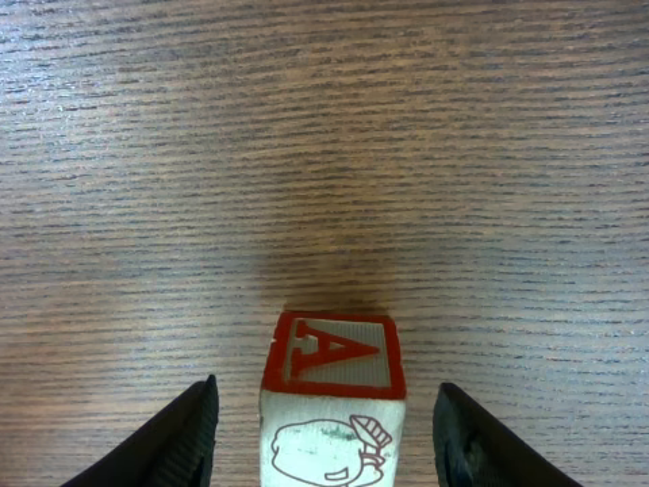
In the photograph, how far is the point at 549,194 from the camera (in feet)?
0.323

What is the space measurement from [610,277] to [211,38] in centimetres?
10.7

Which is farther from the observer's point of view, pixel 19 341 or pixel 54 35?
pixel 19 341

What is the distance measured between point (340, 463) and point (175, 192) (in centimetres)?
6.9

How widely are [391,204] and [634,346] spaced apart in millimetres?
76

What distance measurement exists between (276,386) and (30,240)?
7.4 cm

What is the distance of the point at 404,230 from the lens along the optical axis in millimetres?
103

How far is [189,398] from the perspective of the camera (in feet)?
0.269

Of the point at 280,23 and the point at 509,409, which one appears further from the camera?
the point at 509,409

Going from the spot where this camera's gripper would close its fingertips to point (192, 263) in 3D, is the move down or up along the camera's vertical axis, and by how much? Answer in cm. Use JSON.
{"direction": "up", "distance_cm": 3.0}

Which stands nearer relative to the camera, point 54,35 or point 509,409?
point 54,35

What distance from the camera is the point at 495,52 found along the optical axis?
87 millimetres

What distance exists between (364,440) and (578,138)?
7.7cm

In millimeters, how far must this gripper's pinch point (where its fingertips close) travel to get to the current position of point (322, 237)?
38

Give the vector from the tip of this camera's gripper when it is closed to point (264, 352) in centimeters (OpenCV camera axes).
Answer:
(-1.6, -0.5, 2.5)

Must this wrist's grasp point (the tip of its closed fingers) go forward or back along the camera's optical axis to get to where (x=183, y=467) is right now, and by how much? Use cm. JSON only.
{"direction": "back", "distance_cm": 1.9}

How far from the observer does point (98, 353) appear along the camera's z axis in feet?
0.402

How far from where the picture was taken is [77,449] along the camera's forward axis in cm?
13.9

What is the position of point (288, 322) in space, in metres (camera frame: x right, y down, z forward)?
(-0.008, 0.019, 0.105)

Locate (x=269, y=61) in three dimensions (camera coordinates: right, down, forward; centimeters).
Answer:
(-1.1, -3.7, 9.0)

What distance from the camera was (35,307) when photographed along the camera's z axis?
4.61 inches

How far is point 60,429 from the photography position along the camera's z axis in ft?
0.444

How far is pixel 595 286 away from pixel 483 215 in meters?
0.035

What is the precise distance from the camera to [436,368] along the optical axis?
11.9 centimetres

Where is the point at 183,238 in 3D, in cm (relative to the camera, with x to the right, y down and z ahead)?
(-3.4, -0.1, 10.7)
